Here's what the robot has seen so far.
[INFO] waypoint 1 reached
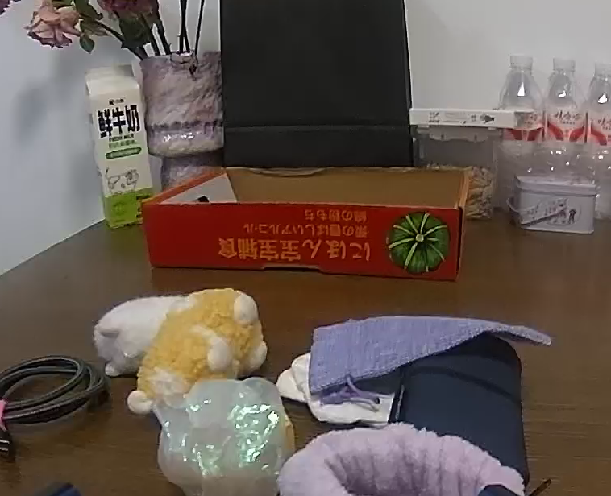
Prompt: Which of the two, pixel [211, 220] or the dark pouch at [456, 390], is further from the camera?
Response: Pixel [211, 220].

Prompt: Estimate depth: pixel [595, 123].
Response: 75.4 centimetres.

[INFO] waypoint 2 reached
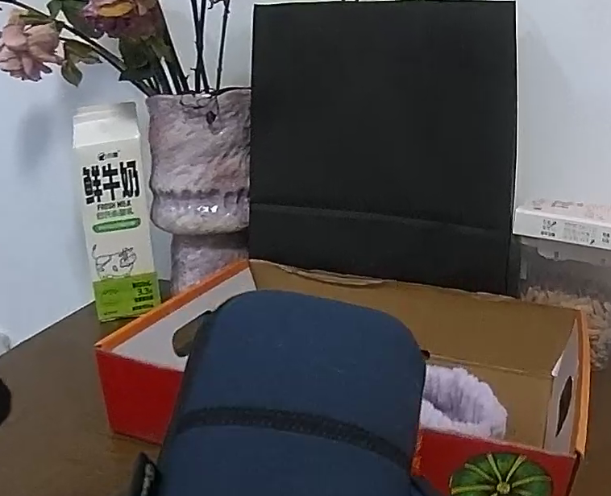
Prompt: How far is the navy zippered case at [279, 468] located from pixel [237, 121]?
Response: 51.3 centimetres.

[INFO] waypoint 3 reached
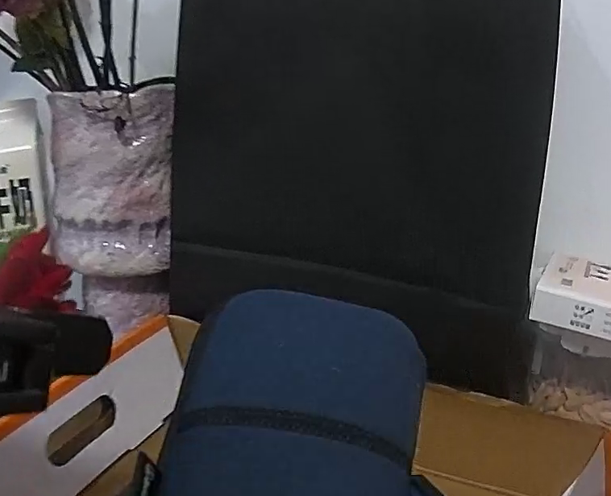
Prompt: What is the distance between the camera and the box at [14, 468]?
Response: 29.8 centimetres.

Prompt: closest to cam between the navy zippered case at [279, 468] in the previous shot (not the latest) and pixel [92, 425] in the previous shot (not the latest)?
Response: The navy zippered case at [279, 468] in the previous shot (not the latest).

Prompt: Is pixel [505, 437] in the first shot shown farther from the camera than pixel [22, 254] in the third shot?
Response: Yes.

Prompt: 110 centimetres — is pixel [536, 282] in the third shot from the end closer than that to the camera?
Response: Yes.

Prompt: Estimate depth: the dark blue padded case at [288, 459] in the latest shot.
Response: 11.9 centimetres.

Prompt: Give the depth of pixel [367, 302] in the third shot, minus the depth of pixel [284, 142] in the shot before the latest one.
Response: -18.4 centimetres.

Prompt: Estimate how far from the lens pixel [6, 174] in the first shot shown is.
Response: 105.8 centimetres.

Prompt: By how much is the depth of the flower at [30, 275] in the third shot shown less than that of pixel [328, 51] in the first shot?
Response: 59.5 centimetres.

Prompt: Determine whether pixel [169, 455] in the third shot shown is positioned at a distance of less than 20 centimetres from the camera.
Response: Yes.

